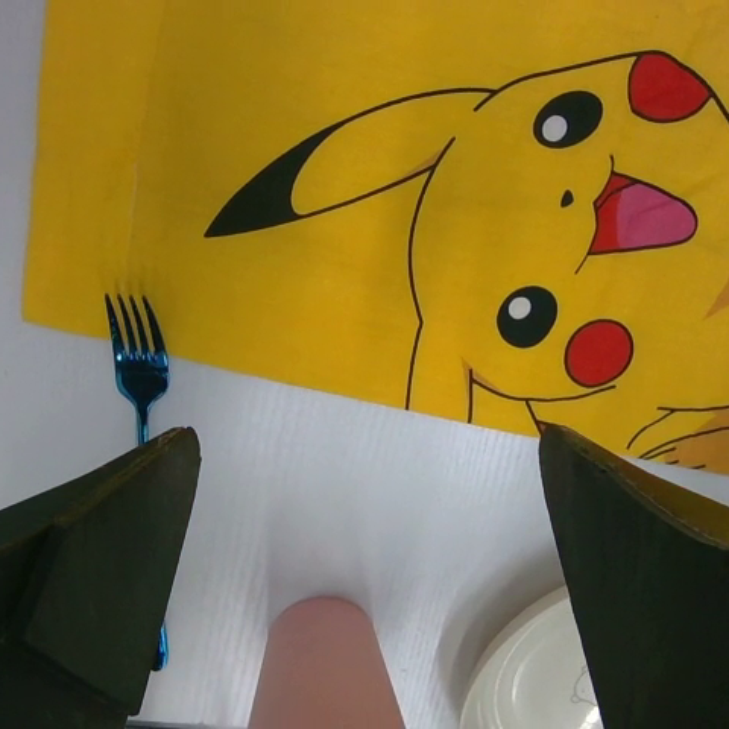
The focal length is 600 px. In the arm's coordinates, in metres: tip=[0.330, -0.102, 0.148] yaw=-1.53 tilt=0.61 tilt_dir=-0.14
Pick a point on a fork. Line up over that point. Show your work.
Fork: pixel (140, 357)
Where the gripper would land: (334, 332)
Error right in the image ≈ -0.088 m
Error up in the image ≈ -0.009 m
Image right, in the arm's axes = (cos(yaw), sin(yaw)) = (cos(-1.53), sin(-1.53)) = (0.041, -0.999)
Image up, in the arm's axes = (-sin(yaw), cos(yaw)) = (0.999, 0.041)
Move = error right * image right + error up * image up = -0.088 * (0.041, -0.999) + (-0.009) * (0.999, 0.041) = (-0.013, 0.088) m
Target = tip + move = (0.330, -0.102) + (-0.013, 0.088) = (0.317, -0.014) m
Length of the move = sqrt((-0.013)^2 + 0.088^2) = 0.089 m
Lined up before moving (within 0.02 m)? 0.089 >= 0.02, so no
